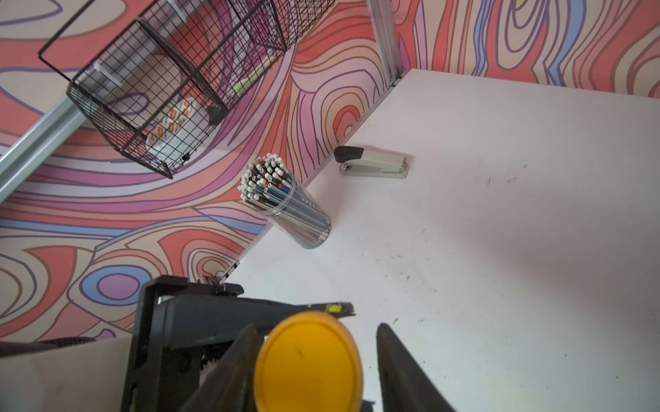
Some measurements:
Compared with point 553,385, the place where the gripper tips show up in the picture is higher.
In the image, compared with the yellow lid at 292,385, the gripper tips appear higher.
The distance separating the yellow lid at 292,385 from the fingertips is 0.03 metres.
